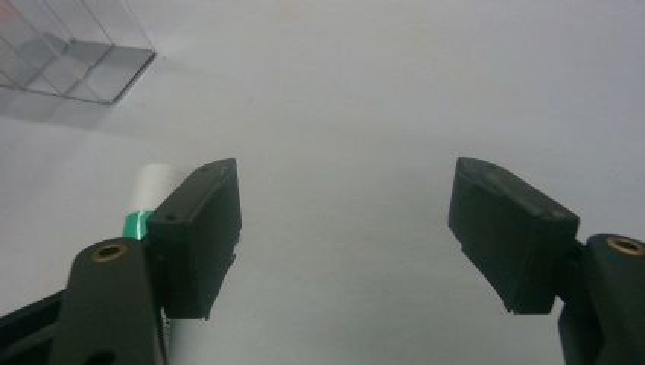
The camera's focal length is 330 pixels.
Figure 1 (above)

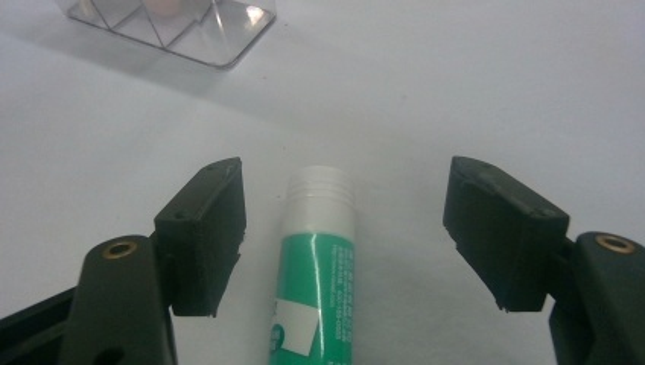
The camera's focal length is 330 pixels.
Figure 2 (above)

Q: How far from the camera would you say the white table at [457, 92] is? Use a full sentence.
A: The distance from the camera to the white table at [457, 92] is 17.1 cm.
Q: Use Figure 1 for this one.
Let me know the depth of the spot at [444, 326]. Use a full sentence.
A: The camera's distance to the spot at [444, 326] comes out to 12.9 cm.
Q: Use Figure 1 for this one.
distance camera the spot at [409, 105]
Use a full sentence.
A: Along the camera's viewing axis, the spot at [409, 105] is 19.1 cm out.
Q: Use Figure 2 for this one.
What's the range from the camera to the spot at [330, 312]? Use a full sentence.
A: Measured from the camera, the spot at [330, 312] is 9.4 cm away.
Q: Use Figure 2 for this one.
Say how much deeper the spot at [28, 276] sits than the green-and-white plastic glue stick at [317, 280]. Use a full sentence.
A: The depth of the spot at [28, 276] exceeds that of the green-and-white plastic glue stick at [317, 280] by 2.7 cm.
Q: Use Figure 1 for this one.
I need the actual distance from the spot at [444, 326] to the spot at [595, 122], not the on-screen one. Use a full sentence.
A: Going straight from the spot at [444, 326] to the spot at [595, 122] covers 13.5 cm.
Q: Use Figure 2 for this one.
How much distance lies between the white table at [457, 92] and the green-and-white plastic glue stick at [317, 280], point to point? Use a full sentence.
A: The white table at [457, 92] and the green-and-white plastic glue stick at [317, 280] are 12.8 cm apart.
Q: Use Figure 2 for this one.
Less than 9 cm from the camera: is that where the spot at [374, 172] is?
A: No
